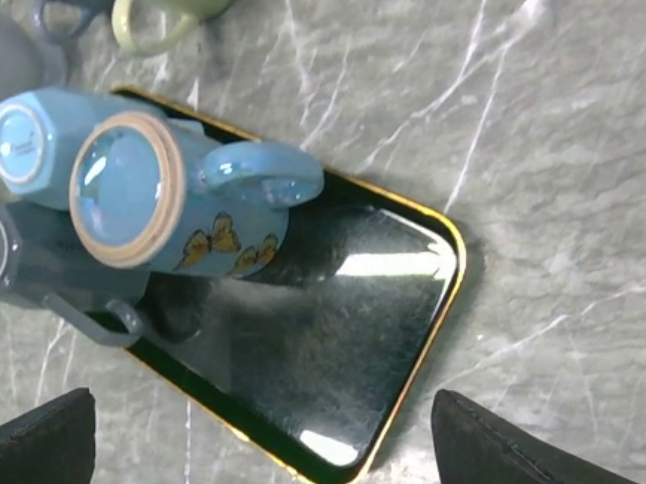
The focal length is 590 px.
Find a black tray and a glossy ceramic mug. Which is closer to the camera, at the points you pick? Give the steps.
Black tray: pixel (304, 353), depth ≈ 39.2 cm
Glossy ceramic mug: pixel (168, 200), depth ≈ 29.7 cm
Depths: 29.7 < 39.2
Answer: glossy ceramic mug
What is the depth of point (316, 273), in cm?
38.4
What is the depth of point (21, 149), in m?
0.355
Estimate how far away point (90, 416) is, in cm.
14.4
